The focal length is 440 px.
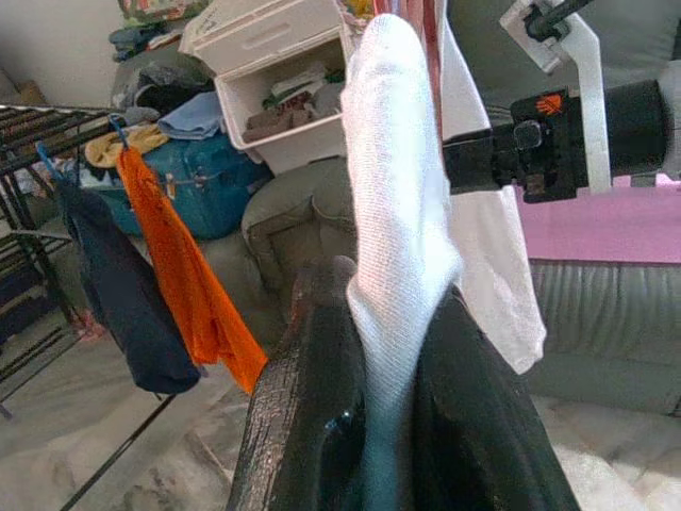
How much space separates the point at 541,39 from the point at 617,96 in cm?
5.0

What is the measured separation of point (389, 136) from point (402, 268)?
24 millimetres

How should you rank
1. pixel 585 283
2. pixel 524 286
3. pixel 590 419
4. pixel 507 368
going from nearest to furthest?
pixel 507 368, pixel 524 286, pixel 585 283, pixel 590 419

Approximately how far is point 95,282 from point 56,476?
2.464 feet

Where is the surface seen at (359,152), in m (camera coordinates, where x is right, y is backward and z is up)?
(0.003, -0.075, 0.018)

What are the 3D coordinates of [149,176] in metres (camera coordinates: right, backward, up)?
(-0.350, -0.771, 0.144)

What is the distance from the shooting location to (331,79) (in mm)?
1128

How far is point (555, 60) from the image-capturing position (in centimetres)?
22.1

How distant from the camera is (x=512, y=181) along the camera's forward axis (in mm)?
251

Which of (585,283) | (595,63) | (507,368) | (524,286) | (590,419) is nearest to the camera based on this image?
(507,368)

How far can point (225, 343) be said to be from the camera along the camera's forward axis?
0.850 meters

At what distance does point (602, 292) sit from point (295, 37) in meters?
0.837

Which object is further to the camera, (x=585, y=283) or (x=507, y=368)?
(x=585, y=283)

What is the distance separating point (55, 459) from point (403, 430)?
4.702ft

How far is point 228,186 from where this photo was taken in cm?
108.4

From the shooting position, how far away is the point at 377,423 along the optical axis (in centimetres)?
6.3

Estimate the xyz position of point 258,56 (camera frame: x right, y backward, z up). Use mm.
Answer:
(-205, -1022, 477)

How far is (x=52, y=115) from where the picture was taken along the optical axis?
2.889 ft

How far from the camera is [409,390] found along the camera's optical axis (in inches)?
2.48

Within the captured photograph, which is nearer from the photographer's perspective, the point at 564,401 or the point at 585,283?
the point at 585,283

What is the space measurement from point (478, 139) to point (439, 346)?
21.7cm

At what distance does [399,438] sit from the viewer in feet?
0.208

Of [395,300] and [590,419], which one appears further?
[590,419]
